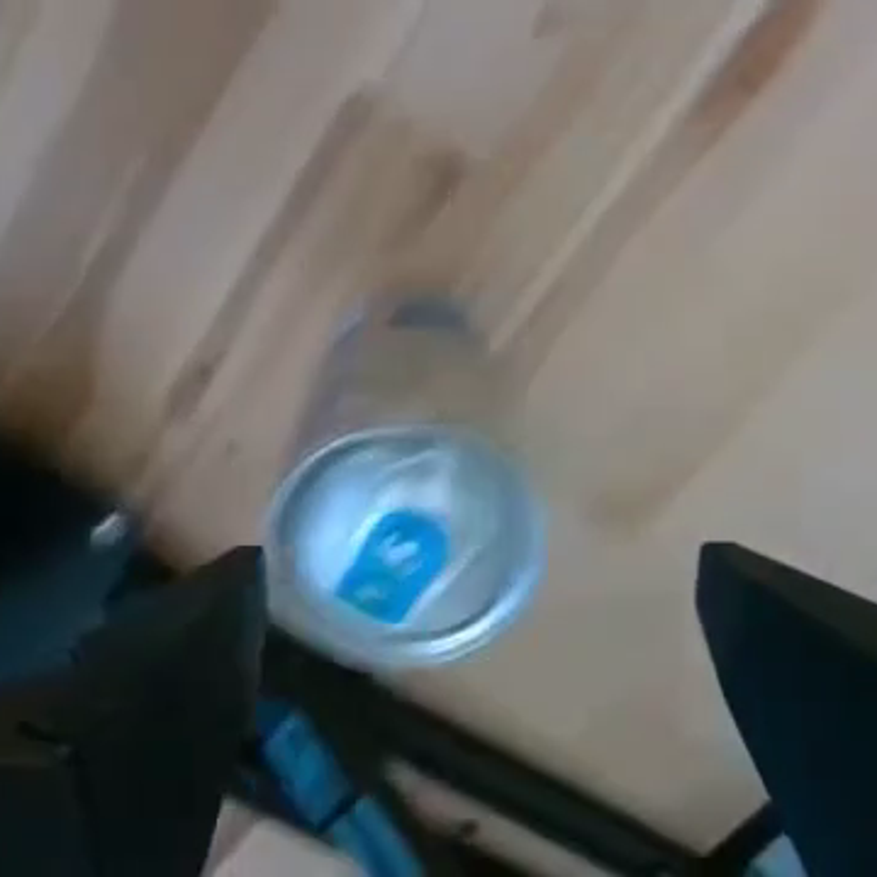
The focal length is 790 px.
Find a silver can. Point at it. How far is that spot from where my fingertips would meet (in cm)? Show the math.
Where the fingertips would meet: pixel (490, 583), depth: about 11.0 cm
Silver can: pixel (403, 522), depth: about 14.9 cm
Forward = object depth - fingertip depth = 14.9 - 11.0 = 3.9 cm
Right of the fingertips: about -1.3 cm
Down from the fingertips: about -0.5 cm
Straight-line distance = sqrt(forward^2 + right^2 + down^2) = sqrt(3.9^2 + (-1.3)^2 + (-0.5)^2) = 4.1 cm
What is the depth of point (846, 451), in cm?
29.3
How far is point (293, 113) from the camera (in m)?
0.243
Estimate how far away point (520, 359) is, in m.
0.276
